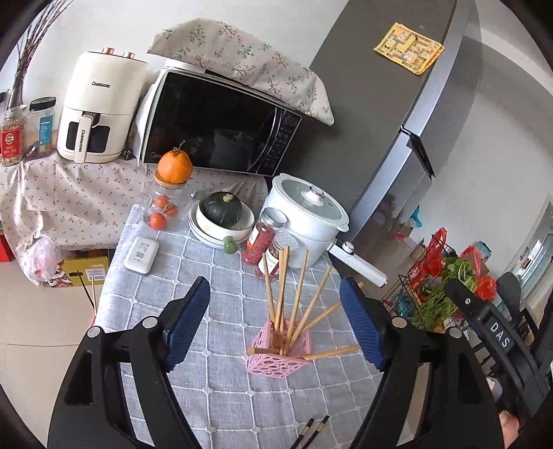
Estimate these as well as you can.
Input: Depth reading at the microwave at (221,121)? Tell me briefly.
Output: The scene depth at the microwave at (221,121) is 0.498 metres.
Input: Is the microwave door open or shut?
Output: The microwave door is shut.
Input: What's the z-distance of the grey checked tablecloth at (214,380) from the camera? Use a full sentence.
Output: Judging by eye, the grey checked tablecloth at (214,380) is 0.263 metres from the camera.
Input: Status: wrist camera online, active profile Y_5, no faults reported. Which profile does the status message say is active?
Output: Y_5
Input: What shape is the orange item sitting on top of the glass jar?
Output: Roughly round
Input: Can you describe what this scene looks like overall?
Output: It is a tilted view of a home kitchen or dining area, with a table covered by a checked cloth. Dishes, a white cooker, produce and a pink holder of wooden sticks are on the table, with a microwave and a white appliance behind it and a tall dark fridge to the right. Black gripper fingers reach in from the bottom and right.
